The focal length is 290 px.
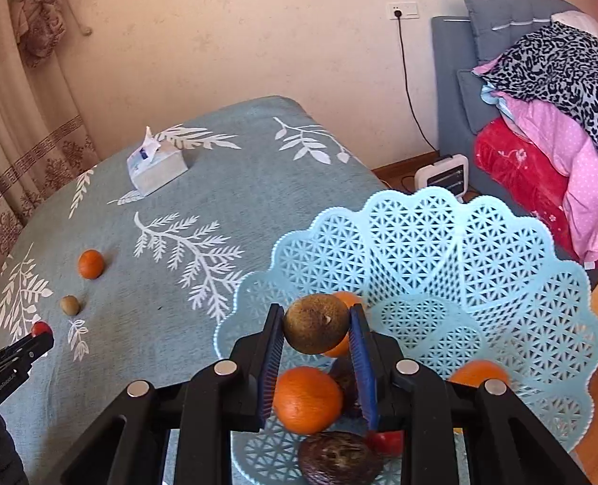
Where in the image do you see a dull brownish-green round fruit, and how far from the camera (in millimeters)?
(315, 323), 112 millimeters

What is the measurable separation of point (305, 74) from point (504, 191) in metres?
1.044

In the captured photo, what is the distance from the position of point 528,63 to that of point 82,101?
6.513ft

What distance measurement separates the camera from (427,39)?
1.104 metres

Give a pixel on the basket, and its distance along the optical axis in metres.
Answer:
(554,309), 0.116 metres

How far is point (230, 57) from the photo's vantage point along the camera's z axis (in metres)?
1.012

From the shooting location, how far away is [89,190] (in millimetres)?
525

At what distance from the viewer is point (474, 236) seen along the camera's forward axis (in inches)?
7.05

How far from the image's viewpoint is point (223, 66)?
1.029 m

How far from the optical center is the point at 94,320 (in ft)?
0.881

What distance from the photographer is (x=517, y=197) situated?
3.266 feet

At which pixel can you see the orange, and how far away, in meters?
(308, 398), 0.127 meters

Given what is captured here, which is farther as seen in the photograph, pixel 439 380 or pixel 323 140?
pixel 323 140

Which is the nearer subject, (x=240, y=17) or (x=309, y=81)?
(x=240, y=17)

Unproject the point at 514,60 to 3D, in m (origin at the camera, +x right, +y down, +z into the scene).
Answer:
(0.973, -0.838, 0.859)

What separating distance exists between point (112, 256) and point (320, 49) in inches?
46.56

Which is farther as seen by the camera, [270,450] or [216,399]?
[270,450]

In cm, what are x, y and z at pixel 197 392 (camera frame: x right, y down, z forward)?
(-2.7, 4.0, 6.8)

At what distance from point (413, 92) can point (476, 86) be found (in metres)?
0.346

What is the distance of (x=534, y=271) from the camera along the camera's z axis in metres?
0.137
